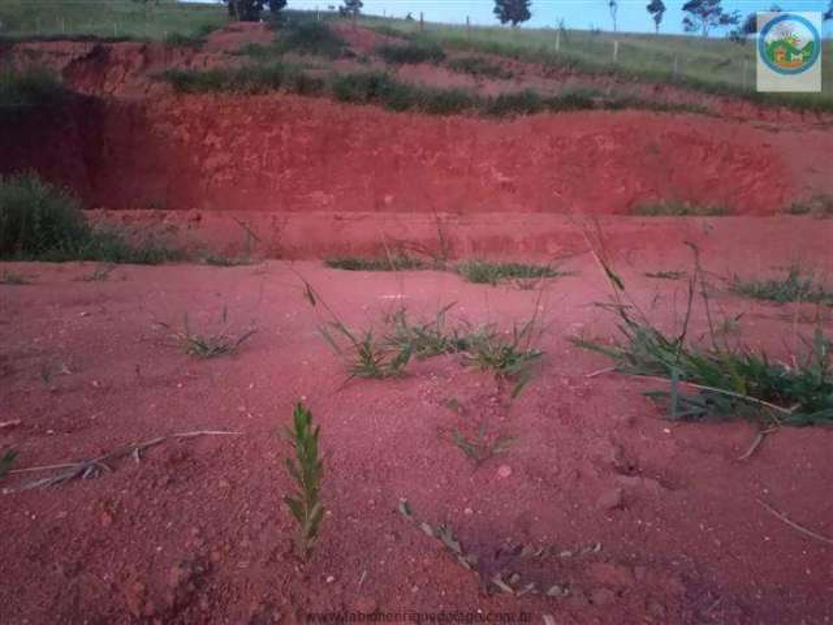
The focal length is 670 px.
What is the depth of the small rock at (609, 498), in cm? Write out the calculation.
Opposite edges: (598, 499), (624, 499)
Real size: about 6.3 cm
Size in the image = 624 - 598 = 26 px
Depth = focal length * real size / size in the image = 670 * 6.3 / 26 = 162.3 cm
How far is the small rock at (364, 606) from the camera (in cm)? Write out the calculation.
Opposite edges: (354, 606), (377, 606)
Real size: about 4.5 cm
Size in the image = 377 - 354 = 23 px
Depth = focal length * real size / size in the image = 670 * 4.5 / 23 = 131.1 cm
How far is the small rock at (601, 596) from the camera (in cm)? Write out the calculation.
Opposite edges: (590, 596), (615, 596)
Real size: about 5.0 cm
Size in the image = 615 - 590 = 25 px
Depth = focal length * real size / size in the image = 670 * 5.0 / 25 = 134.0 cm
